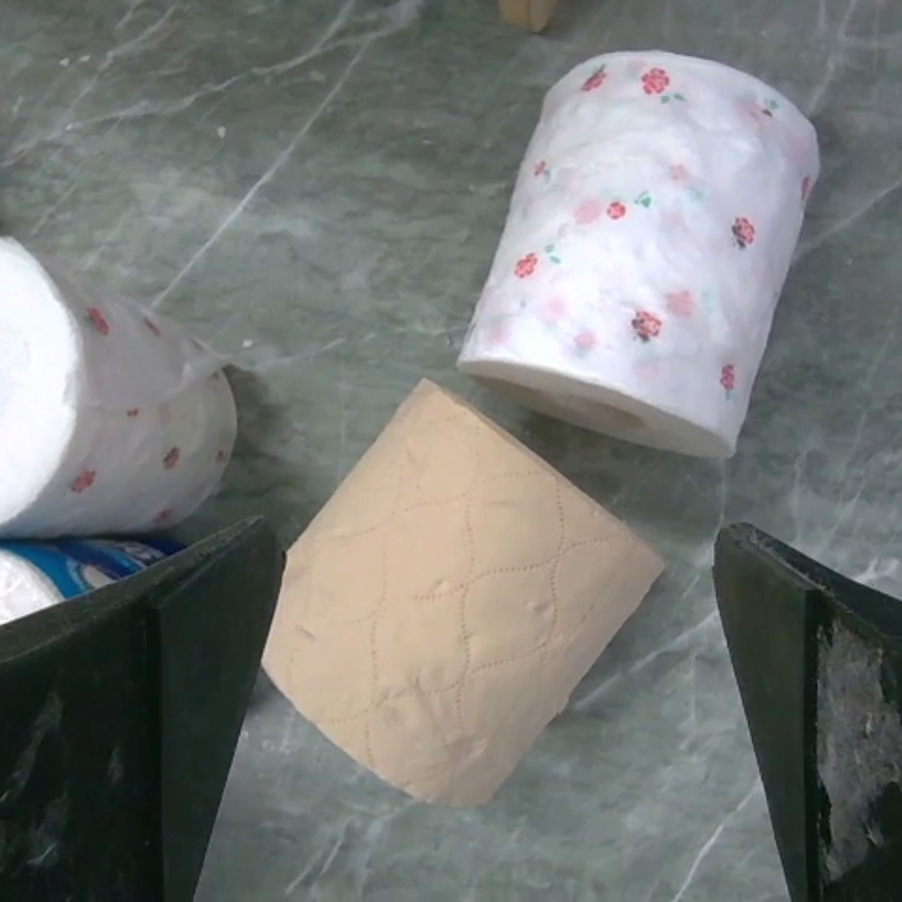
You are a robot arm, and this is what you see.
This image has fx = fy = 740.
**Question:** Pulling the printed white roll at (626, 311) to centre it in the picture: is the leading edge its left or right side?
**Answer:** Left

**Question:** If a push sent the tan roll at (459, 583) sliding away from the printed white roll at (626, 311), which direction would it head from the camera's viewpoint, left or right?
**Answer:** Left

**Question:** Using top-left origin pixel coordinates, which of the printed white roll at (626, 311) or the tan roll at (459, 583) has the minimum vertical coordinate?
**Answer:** The printed white roll

